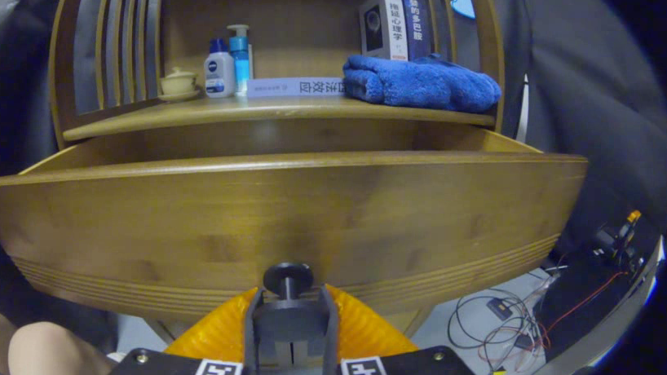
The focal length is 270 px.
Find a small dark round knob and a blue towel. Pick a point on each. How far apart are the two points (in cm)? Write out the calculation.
Small dark round knob: at (289, 275), depth ≈ 13.6 cm
Blue towel: at (427, 81), depth ≈ 22.8 cm
Gap in the image plane ≈ 22.8 cm
Depth gap = 22.8 - 13.6 = 9.2 cm
Distance = sqrt(gap in the image plane^2 + depth gap^2) = sqrt(22.8^2 + 9.2^2) = 24.6 cm
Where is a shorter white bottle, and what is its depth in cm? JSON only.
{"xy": [220, 81], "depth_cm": 44.5}
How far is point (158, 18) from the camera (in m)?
0.417
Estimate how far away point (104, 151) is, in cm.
27.9
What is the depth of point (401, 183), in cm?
12.4
